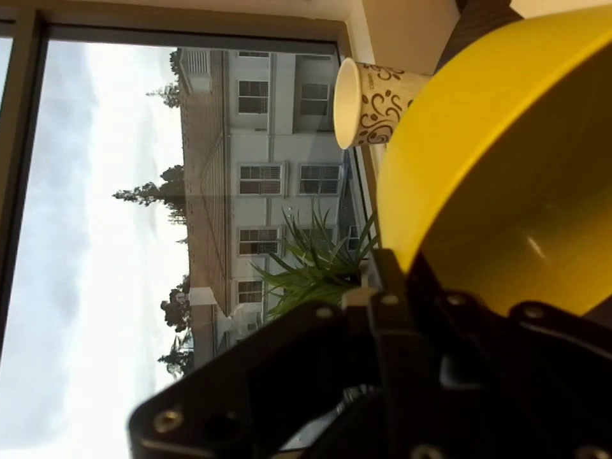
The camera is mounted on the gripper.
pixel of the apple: not visible
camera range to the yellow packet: not in view
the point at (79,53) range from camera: 1.395 m
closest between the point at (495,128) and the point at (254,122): the point at (495,128)
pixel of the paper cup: (373,102)
